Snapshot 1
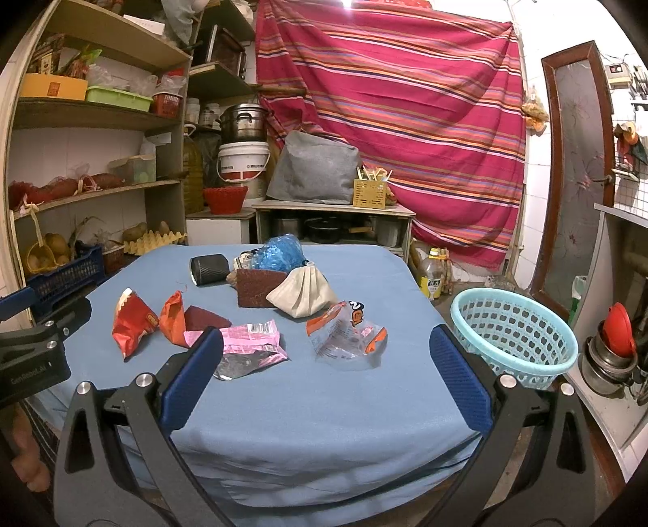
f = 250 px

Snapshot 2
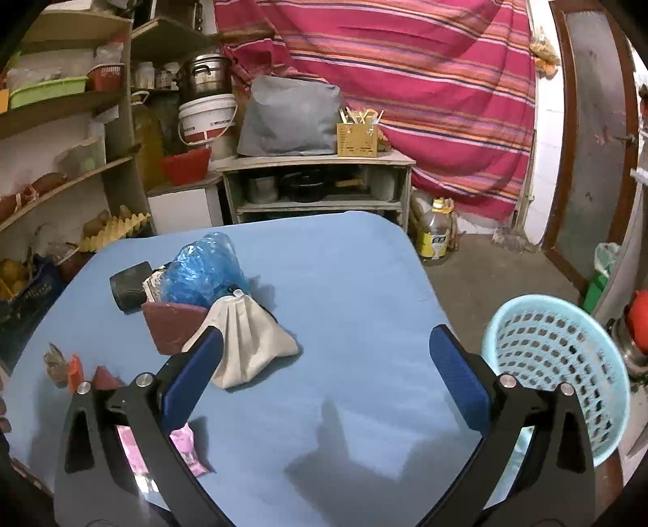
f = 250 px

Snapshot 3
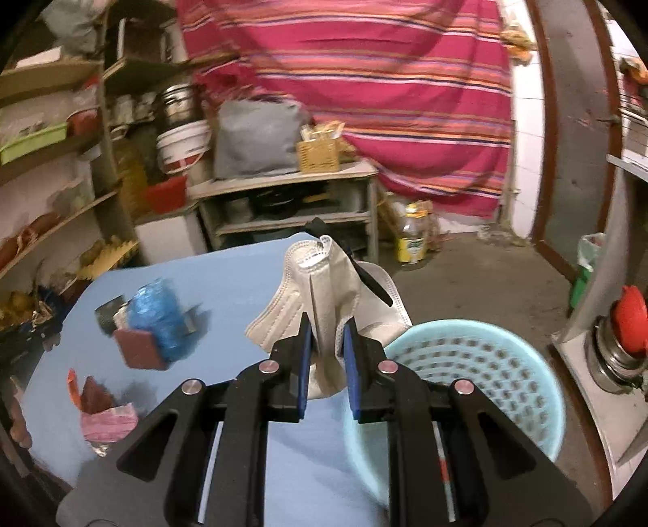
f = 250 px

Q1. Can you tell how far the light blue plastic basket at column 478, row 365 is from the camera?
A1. Maybe 28.2cm.

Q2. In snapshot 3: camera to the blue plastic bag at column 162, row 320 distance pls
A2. Roughly 28.8cm from the viewpoint.

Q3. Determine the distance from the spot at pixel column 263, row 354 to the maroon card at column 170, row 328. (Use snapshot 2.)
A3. Somewhere around 10.7cm.

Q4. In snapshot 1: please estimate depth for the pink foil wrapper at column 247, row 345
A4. 27.0cm, roughly.

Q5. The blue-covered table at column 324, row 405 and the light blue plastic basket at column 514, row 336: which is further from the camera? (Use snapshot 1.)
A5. Farther: the light blue plastic basket

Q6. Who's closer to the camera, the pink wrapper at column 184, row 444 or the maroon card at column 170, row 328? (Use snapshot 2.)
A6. The pink wrapper is closer.

